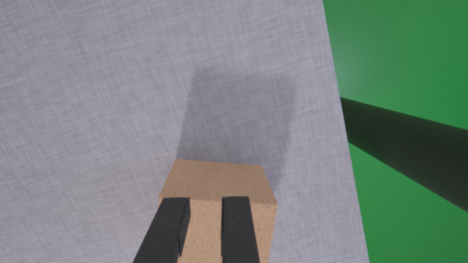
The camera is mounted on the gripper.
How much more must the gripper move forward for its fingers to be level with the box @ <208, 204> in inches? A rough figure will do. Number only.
2
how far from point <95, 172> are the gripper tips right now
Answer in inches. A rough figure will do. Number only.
6
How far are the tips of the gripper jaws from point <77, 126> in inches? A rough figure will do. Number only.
6
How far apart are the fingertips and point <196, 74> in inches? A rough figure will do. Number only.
5
